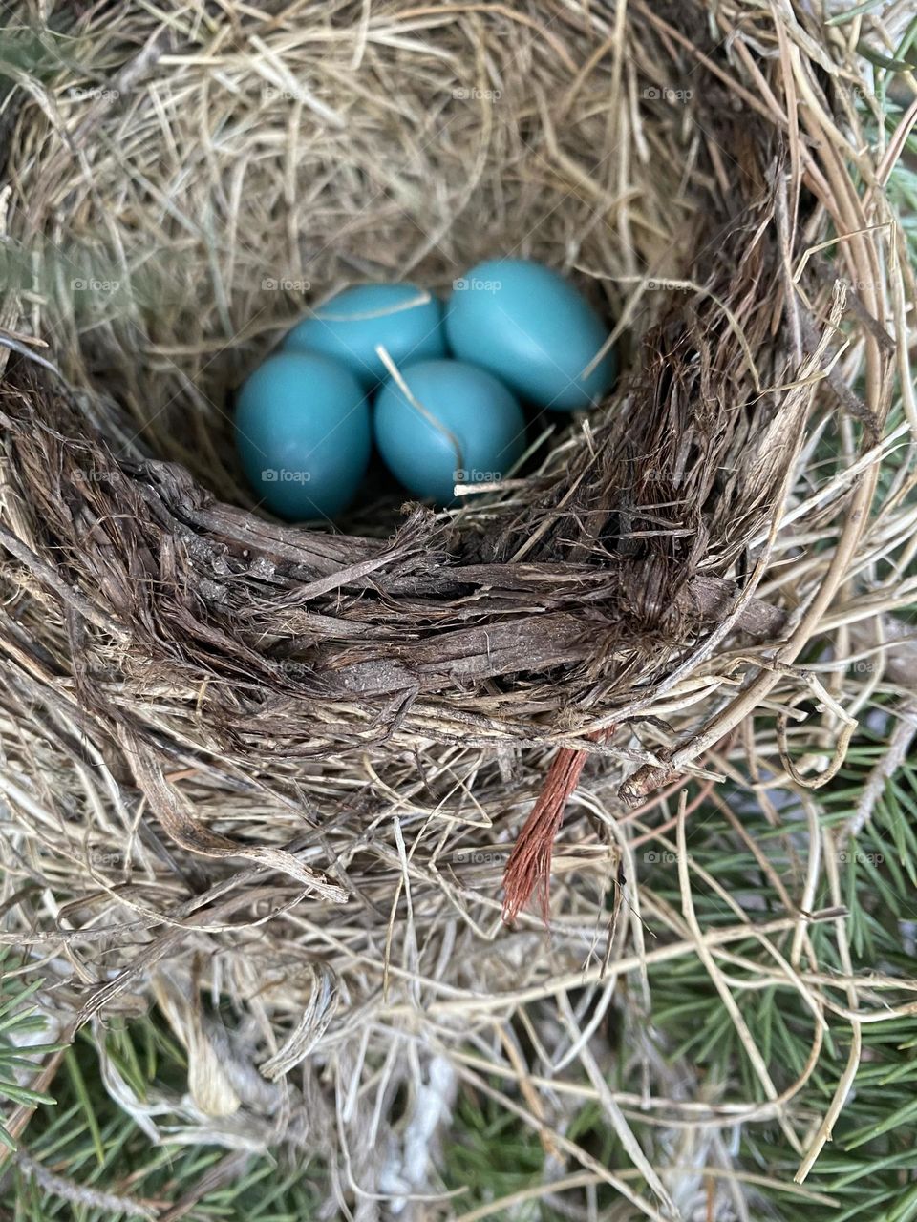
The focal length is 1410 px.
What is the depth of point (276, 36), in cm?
22.5
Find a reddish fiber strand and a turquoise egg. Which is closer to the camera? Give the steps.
Reddish fiber strand: pixel (541, 836), depth ≈ 18.2 cm
Turquoise egg: pixel (531, 332), depth ≈ 22.3 cm
Compare the depths: 18.2 < 22.3
Answer: reddish fiber strand
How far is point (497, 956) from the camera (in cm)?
21.3
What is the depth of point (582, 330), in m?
0.223
